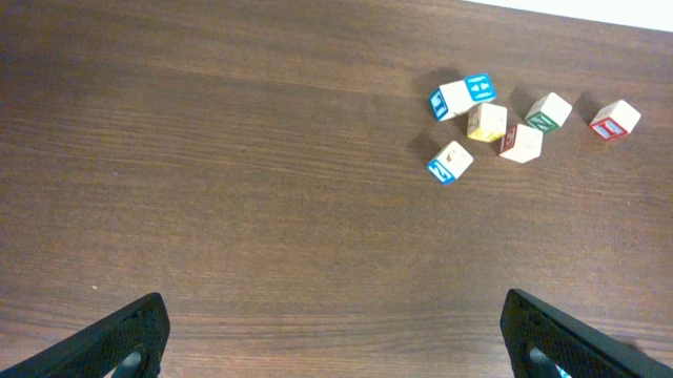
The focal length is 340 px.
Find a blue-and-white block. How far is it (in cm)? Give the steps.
Pixel: (456, 96)
Endpoints: (431, 107), (492, 83)
Size in pixels = √((492 − 431)² + (107 − 83)²) = 66 px
Actual size ≈ 7.1 cm
Distance = focal length × actual size ÷ size in pixels = 340 × 7.1 ÷ 66 = 36.6 cm
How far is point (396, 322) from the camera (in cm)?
34.0
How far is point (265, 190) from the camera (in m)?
0.351
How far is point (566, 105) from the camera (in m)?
0.388
